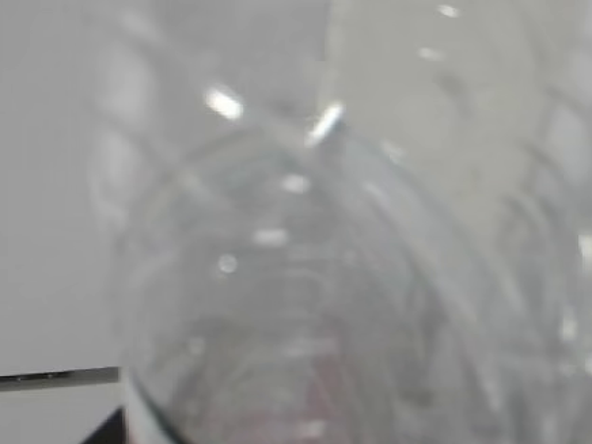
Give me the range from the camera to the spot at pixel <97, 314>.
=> 32.0 cm.
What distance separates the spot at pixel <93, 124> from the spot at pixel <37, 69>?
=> 3.8 cm.
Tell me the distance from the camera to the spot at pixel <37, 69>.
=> 31.5 cm.
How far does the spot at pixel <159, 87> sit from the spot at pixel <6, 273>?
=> 11.1 cm.
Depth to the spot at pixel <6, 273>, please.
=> 31.1 cm.
